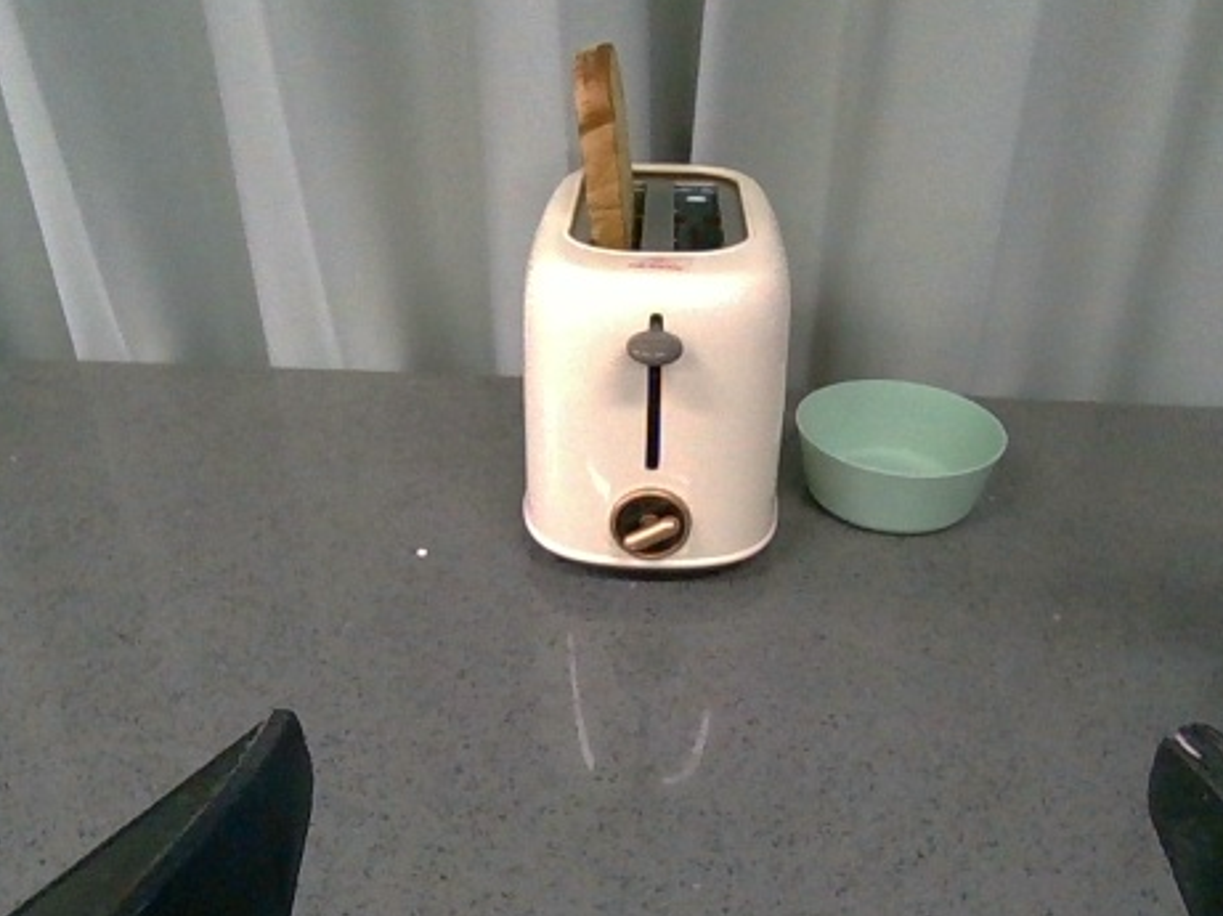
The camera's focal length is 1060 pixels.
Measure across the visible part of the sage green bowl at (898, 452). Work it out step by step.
Actual span ≈ 11.2 cm
Edges: (802, 456), (1001, 456)
Apparent span = 1001 - 802 = 199 px
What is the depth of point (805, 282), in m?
0.738
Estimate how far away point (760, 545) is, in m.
0.556
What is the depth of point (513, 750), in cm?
44.9
